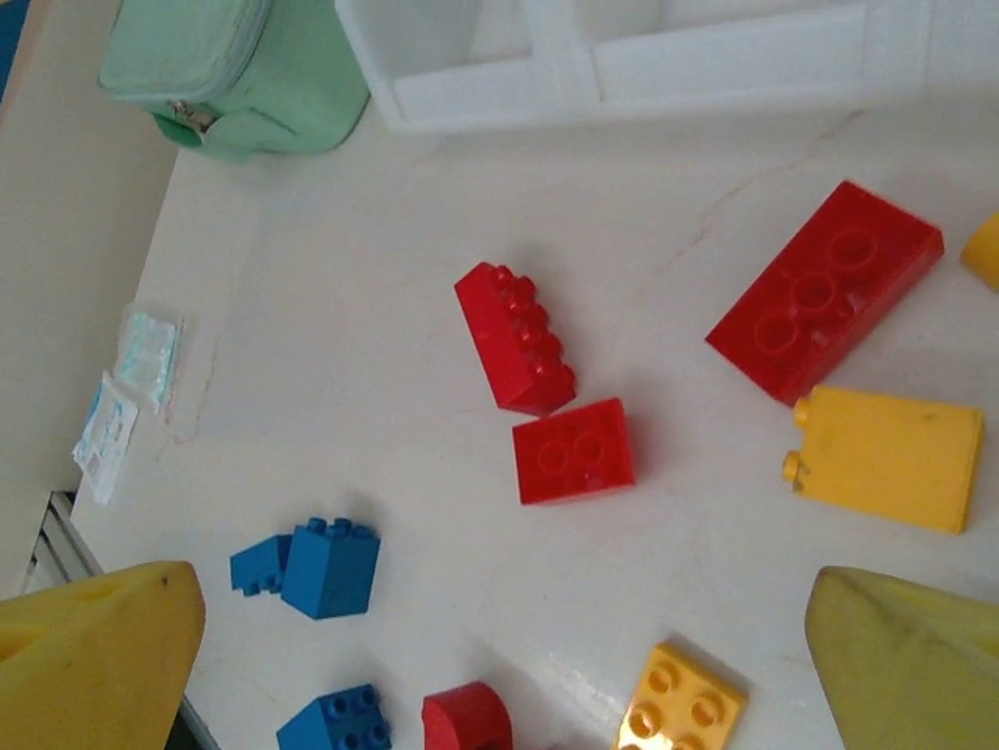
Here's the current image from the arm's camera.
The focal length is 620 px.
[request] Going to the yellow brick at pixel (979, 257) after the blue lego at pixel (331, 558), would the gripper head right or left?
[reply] right
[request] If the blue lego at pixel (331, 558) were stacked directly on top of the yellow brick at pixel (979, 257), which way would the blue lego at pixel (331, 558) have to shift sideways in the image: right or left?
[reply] right
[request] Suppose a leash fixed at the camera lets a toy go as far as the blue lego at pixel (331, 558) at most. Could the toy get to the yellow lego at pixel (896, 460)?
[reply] yes
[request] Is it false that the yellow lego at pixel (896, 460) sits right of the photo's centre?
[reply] no
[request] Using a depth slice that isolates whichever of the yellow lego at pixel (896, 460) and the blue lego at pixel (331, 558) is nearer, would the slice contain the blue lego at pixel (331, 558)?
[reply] no
